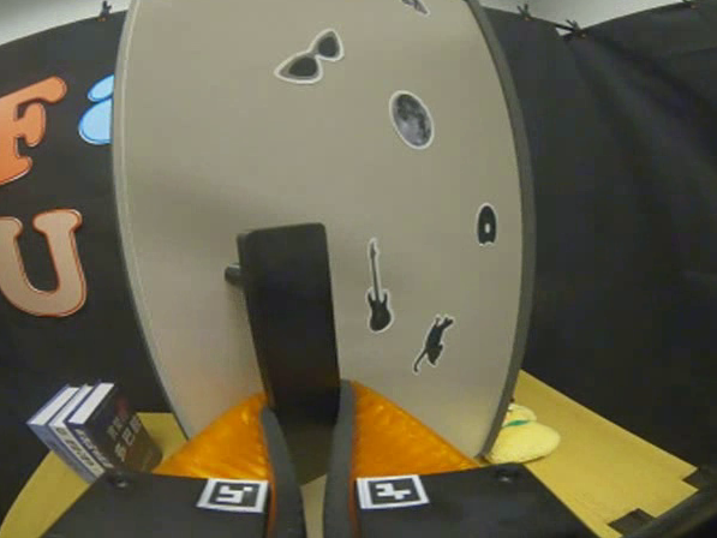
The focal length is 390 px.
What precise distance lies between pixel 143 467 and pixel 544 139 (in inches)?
51.12

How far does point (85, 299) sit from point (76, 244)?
135mm

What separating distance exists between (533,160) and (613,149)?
355 mm

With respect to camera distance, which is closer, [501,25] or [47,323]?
[47,323]

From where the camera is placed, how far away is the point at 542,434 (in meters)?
0.59

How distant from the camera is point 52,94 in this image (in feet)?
2.05

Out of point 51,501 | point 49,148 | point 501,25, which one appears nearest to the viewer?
point 51,501

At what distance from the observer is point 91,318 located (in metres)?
0.68

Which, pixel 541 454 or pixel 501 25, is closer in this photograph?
pixel 541 454

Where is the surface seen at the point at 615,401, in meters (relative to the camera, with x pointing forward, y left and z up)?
(1.044, -0.877, -0.509)

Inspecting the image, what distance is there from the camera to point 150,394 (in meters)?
0.74

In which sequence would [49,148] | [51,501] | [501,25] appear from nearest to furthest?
[51,501] → [49,148] → [501,25]

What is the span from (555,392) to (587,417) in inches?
6.19

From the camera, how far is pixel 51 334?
66.0cm

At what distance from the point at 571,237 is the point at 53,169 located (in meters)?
1.34

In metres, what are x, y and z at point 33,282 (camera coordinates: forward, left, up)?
(0.635, 0.695, -0.041)

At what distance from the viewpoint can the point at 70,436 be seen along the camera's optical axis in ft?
1.30

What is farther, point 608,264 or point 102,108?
point 608,264

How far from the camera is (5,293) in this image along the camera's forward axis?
61.5 centimetres

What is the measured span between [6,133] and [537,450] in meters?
1.35

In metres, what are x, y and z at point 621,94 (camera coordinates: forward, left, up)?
(0.945, -0.882, 0.632)

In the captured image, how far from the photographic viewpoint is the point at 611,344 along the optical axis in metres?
1.08

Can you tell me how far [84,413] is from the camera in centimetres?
43.2
